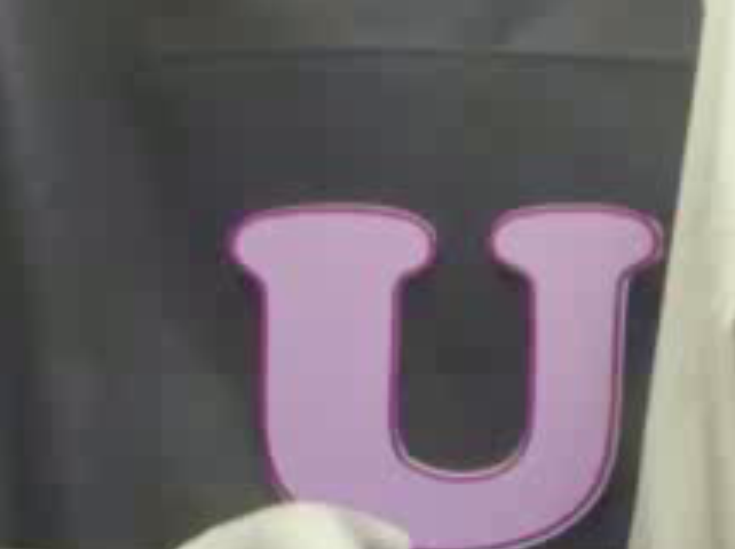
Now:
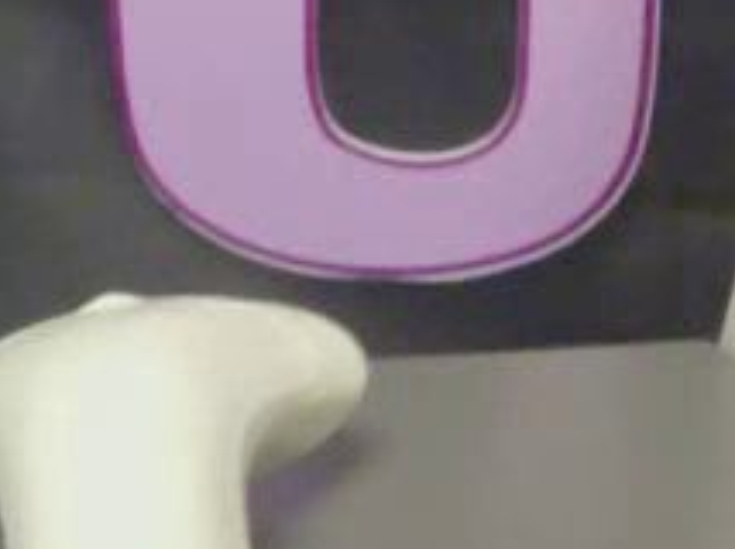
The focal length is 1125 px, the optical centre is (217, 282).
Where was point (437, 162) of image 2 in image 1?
[471, 478]
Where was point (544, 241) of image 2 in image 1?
[541, 532]
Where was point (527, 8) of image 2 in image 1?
[533, 376]
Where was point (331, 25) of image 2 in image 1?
[404, 386]
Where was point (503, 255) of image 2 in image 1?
[513, 541]
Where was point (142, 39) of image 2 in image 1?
[280, 387]
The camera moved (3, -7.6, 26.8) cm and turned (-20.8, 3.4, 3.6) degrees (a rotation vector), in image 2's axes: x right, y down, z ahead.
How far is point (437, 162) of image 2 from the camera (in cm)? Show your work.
In image 1: (471, 478)
Lens distortion: too large to triangulate
Estimated depth ≈ 55.4 cm
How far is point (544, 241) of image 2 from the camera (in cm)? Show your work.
In image 1: (541, 532)
Lens distortion: too large to triangulate
Estimated depth ≈ 56.8 cm
